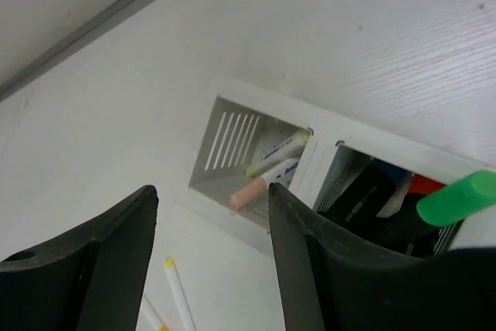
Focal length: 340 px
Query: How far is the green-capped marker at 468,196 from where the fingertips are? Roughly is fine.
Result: 12 centimetres
